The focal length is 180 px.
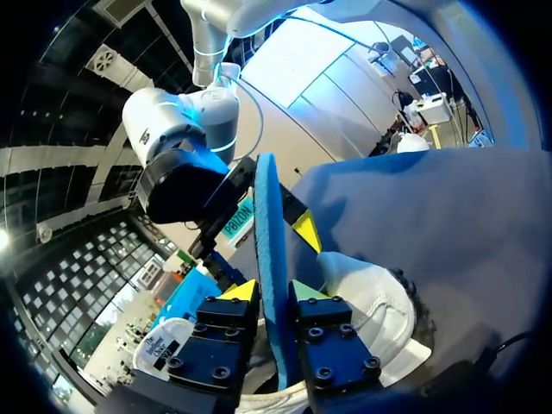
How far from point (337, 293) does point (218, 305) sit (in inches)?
2.49

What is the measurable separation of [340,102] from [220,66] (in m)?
1.951

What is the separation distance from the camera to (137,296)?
466.7cm

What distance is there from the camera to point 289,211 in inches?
6.34

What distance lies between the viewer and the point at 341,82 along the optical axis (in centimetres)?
178.8

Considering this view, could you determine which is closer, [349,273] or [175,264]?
[349,273]

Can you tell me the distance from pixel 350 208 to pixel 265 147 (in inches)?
70.54

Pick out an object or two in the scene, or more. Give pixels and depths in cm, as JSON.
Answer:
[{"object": "insole", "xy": [268, 224], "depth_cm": 8.3}]

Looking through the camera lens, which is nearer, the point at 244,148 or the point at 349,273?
the point at 349,273

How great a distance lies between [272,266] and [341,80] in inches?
100.50

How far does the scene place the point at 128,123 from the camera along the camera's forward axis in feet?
0.632

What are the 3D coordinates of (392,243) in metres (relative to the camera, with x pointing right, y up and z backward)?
(0.154, -0.042, -0.199)

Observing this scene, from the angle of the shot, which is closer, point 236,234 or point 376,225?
point 376,225

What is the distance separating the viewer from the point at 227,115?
28.1cm

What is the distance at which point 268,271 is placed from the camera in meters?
0.081

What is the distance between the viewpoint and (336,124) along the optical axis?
1946 mm

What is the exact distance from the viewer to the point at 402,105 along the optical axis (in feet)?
5.356

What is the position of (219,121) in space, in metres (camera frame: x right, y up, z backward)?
(-0.095, 0.155, -0.277)
